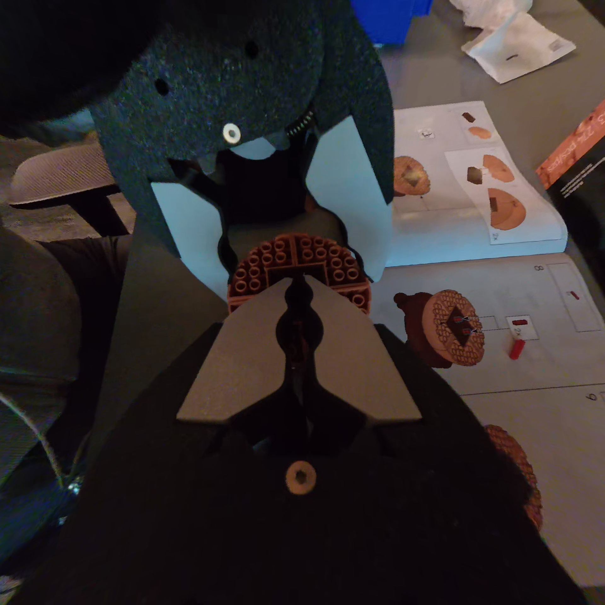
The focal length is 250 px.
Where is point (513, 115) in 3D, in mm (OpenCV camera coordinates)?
(224, -199, 270)

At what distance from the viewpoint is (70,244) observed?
1.114 feet

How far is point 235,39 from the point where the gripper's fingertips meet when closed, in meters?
0.098

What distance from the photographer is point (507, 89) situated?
28.6 cm

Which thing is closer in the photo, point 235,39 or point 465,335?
point 235,39

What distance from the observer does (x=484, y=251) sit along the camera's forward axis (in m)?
0.206

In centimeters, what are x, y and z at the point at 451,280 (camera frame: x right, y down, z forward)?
(11.8, -1.8, 20.1)

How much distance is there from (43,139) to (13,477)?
28.2 centimetres

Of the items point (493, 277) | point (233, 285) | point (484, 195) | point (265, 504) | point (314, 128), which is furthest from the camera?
point (484, 195)

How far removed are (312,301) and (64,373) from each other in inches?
9.37

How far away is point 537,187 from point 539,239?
0.067m

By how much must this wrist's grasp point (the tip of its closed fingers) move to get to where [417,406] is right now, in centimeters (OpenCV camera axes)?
(3.1, 3.8, -7.6)

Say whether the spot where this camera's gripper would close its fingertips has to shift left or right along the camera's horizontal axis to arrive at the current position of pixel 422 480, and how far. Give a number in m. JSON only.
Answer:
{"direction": "right", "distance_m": 0.024}

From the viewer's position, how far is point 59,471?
0.685 feet

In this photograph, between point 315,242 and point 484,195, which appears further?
point 484,195

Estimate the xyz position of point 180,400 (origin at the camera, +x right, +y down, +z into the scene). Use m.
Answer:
(-0.033, 0.026, 0.068)

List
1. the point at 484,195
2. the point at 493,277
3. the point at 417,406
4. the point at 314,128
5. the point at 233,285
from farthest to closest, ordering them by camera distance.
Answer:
the point at 484,195 → the point at 493,277 → the point at 233,285 → the point at 314,128 → the point at 417,406

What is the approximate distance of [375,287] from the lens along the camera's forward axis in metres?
0.202

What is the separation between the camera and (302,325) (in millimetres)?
138

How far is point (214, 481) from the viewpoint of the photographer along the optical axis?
49 millimetres

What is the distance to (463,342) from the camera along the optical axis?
18.4 centimetres

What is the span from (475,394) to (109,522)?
197 mm

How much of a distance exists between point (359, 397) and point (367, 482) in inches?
0.86

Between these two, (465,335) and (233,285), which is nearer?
(233,285)

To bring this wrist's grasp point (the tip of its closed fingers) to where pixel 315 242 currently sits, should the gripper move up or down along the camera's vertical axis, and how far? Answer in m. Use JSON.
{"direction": "up", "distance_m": 0.027}

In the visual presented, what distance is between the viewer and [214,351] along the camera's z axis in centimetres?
8.3

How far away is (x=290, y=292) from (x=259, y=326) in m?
0.030
